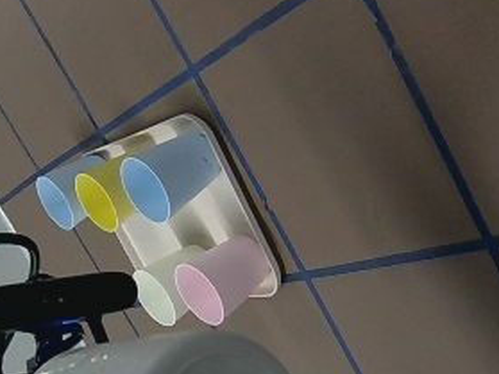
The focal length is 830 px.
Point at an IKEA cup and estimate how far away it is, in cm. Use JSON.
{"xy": [219, 280], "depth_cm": 85.6}
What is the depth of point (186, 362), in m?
0.262
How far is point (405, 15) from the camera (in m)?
0.591
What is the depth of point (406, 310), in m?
0.770
